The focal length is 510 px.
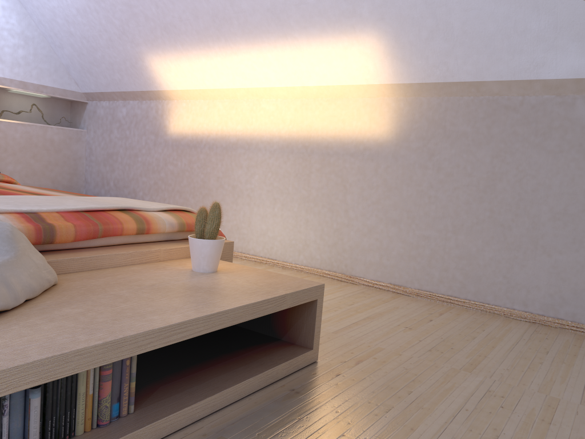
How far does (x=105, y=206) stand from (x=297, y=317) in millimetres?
912

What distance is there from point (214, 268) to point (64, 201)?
29.4 inches

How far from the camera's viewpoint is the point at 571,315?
2700mm

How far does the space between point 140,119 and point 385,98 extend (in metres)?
2.40

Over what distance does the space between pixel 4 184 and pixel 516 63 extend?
2948mm

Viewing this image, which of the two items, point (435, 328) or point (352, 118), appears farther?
point (352, 118)

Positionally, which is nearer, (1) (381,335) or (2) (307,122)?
(1) (381,335)

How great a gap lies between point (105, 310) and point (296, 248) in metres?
2.38

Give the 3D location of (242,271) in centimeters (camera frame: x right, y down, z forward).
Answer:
(-20, 21, 203)

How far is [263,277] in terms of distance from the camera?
194 centimetres

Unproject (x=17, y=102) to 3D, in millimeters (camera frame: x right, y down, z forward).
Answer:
(-2586, -1106, 4772)

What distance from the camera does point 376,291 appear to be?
3227mm

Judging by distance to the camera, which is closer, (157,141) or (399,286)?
(399,286)

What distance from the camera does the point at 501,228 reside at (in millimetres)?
2883

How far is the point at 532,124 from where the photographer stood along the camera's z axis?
9.10 feet

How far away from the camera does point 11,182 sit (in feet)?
11.3

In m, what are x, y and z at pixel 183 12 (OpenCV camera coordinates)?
(-0.77, -1.45, 3.57)

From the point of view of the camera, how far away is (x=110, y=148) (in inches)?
191

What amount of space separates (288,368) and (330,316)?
815 millimetres

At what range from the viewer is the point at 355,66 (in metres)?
3.19

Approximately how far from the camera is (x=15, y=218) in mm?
1733

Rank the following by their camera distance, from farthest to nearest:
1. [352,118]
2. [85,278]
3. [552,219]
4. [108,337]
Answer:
[352,118], [552,219], [85,278], [108,337]

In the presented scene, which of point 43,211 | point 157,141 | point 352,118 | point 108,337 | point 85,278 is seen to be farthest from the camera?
point 157,141
